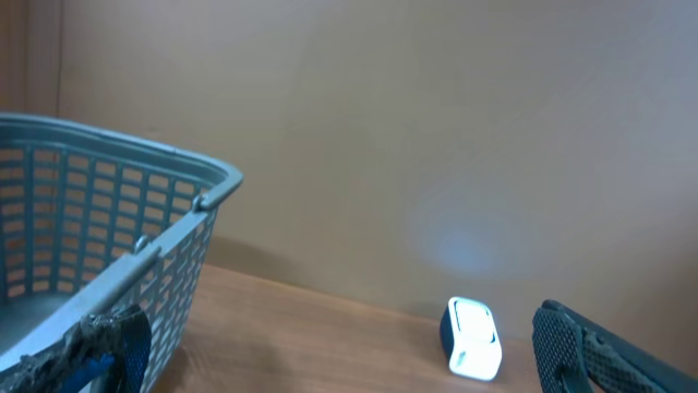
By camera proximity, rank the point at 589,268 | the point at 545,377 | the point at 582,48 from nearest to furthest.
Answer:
the point at 545,377 → the point at 582,48 → the point at 589,268

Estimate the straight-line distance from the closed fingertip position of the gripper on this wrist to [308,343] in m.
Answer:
0.551

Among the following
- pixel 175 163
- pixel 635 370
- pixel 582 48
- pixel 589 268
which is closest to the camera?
pixel 635 370

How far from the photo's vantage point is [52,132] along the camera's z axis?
442 mm

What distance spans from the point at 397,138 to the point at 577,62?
1.130ft

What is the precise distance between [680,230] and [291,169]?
79.1cm

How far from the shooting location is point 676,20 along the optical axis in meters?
0.604

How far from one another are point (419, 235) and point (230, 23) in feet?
1.727

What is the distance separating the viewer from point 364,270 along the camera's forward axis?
2.433 ft

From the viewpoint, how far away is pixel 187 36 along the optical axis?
62.0cm

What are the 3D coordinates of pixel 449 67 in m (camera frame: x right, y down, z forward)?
(0.179, -0.233, 0.631)

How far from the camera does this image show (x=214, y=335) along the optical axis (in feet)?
1.833

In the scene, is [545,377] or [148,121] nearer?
[545,377]

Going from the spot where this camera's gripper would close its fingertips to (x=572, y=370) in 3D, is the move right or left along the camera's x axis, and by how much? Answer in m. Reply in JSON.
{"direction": "right", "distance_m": 0.048}

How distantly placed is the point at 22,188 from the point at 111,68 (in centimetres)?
29.9

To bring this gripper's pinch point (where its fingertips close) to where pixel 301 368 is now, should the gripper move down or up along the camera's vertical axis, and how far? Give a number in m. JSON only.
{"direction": "down", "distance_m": 0.229}

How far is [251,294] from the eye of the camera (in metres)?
0.687

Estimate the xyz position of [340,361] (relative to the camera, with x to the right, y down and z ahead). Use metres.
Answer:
(-0.015, 0.269, 0.577)

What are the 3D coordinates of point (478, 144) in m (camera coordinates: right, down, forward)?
(0.243, -0.100, 0.668)

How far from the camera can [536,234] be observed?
0.716m

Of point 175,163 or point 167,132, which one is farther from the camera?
point 167,132

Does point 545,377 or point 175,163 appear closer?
point 545,377

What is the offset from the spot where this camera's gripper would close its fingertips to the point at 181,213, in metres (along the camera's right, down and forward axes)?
(-0.227, -0.012, 0.383)

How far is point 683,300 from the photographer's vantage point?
2.472 feet

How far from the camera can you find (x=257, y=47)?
2.048 ft

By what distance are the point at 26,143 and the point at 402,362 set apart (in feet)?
2.068

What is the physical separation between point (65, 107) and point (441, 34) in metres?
0.702
